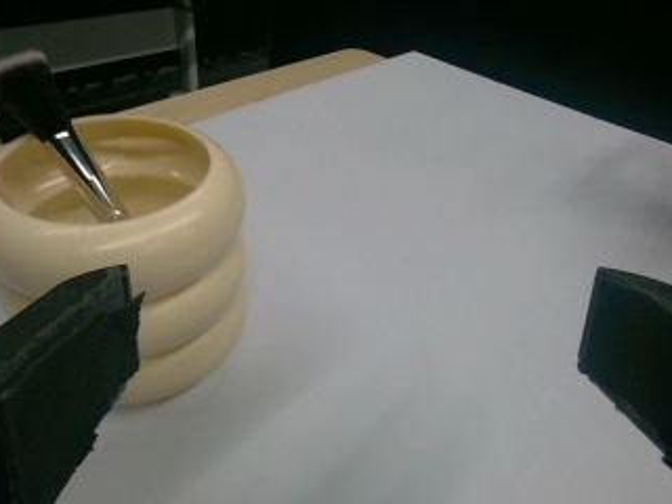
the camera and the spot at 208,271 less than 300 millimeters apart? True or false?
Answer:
true
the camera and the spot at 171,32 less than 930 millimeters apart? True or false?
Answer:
false
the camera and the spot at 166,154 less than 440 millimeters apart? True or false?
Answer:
true
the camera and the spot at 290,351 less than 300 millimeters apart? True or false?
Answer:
true
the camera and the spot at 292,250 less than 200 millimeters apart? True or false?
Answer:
false
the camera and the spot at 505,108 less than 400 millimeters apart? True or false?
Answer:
false
